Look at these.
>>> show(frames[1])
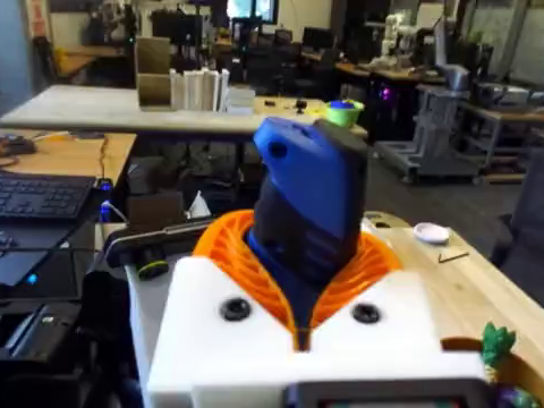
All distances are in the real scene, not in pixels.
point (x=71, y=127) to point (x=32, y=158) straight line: 0.4 m
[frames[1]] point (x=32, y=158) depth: 1.3 m
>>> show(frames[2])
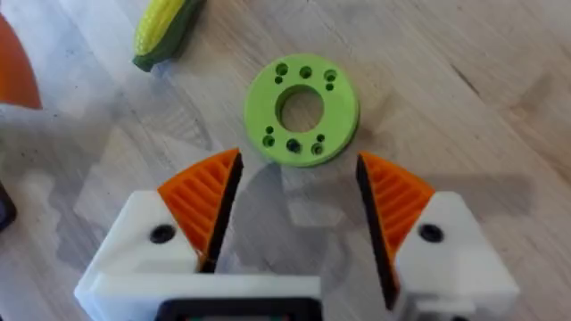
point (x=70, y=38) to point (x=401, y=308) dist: 0.4 m
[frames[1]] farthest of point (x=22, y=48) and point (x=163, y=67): Point (x=22, y=48)
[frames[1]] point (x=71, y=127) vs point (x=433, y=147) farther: Point (x=433, y=147)
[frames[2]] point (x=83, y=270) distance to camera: 0.3 m
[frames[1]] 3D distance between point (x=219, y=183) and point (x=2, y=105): 1.6 m
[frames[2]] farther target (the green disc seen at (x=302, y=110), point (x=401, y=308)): The green disc seen at (x=302, y=110)
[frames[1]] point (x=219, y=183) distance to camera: 2.6 m
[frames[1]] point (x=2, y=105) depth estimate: 2.9 m
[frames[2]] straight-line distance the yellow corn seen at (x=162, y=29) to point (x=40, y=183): 0.2 m
